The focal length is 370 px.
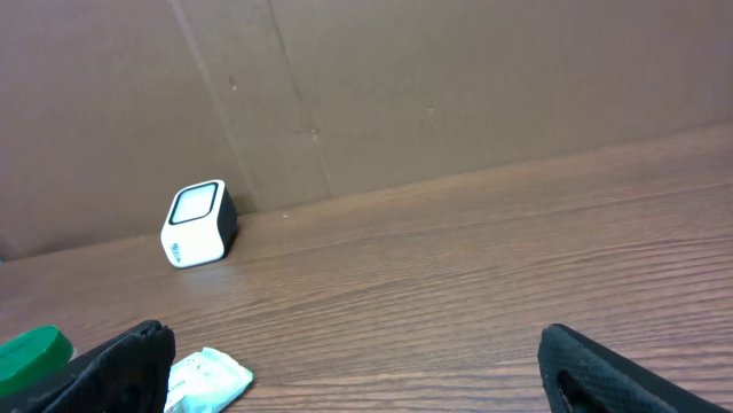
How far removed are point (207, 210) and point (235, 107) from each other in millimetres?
177

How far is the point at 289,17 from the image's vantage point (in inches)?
21.14

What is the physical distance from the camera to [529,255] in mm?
389

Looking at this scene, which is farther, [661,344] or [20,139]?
[20,139]

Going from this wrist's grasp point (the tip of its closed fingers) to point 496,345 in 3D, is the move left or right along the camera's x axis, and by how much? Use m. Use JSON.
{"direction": "right", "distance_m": 0.108}

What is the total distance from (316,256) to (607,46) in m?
0.491

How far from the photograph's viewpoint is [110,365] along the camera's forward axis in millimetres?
73

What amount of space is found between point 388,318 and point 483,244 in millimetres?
146

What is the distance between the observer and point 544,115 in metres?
0.557

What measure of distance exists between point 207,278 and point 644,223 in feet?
1.760

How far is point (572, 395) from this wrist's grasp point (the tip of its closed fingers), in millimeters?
49

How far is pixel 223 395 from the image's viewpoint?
1.019 feet

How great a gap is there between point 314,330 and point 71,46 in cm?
61.5

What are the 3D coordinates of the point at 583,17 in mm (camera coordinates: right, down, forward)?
(296, -251, 495)

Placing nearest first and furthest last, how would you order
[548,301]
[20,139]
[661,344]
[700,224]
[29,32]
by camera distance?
[661,344], [548,301], [700,224], [29,32], [20,139]

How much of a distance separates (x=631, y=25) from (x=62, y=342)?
74.4 centimetres

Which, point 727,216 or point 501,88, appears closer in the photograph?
point 727,216

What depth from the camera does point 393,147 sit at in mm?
607

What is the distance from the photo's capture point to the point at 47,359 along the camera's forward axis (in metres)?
0.311

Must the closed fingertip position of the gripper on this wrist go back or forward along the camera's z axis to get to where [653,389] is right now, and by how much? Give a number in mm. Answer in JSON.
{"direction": "back", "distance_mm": 33}

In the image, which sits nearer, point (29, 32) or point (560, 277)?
point (560, 277)

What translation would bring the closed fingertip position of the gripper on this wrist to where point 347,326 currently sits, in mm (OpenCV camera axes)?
(-15, 84, 269)

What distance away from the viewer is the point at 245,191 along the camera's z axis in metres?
0.680

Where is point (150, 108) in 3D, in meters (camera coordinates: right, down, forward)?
(-0.362, -0.164, 0.629)

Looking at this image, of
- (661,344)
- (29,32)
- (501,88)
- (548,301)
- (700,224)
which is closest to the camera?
(661,344)

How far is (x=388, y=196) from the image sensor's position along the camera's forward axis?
1.988 feet

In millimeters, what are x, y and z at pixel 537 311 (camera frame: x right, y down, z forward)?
(151, 92, 320)
